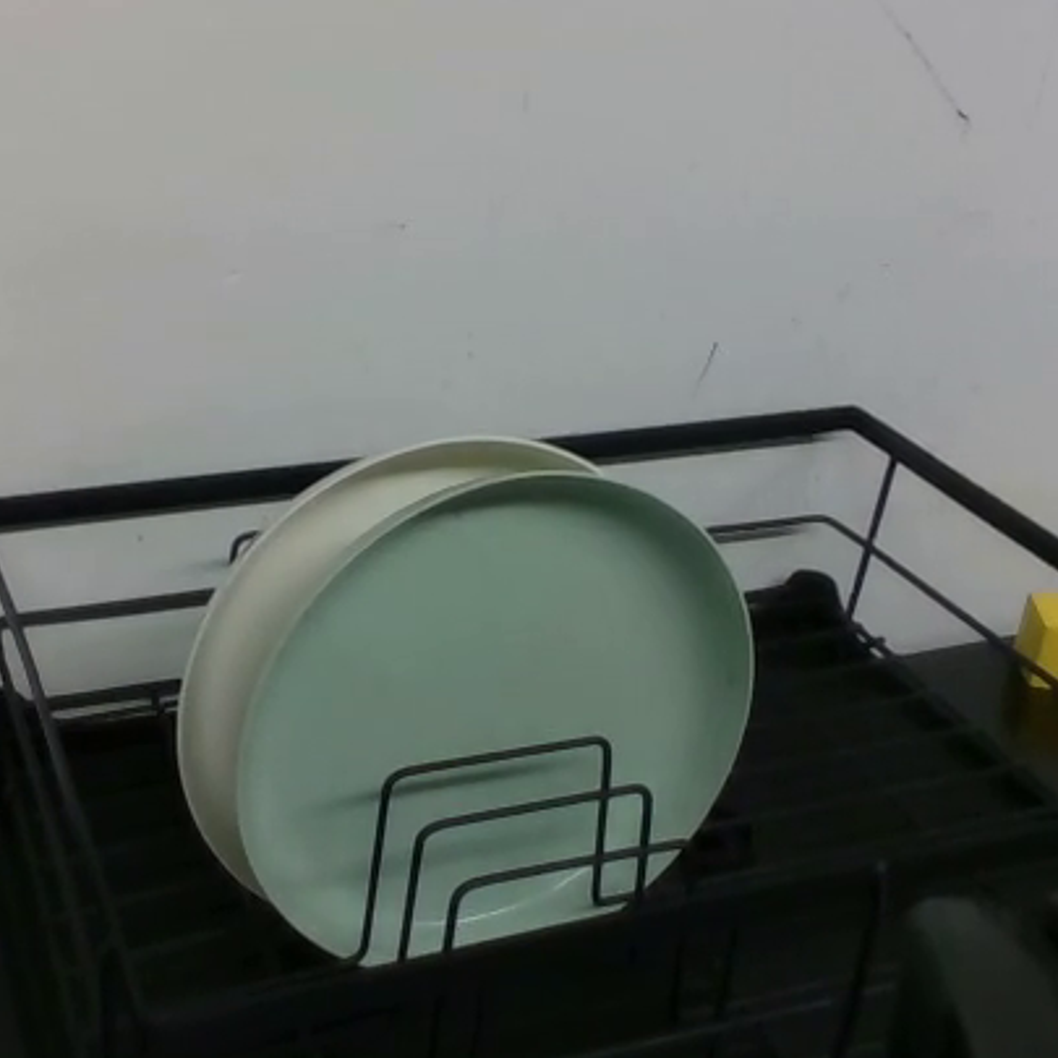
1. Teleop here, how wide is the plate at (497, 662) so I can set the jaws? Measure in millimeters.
Probably around 192 mm.
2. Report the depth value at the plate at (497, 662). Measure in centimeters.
The plate at (497, 662) sits about 56.5 cm away.
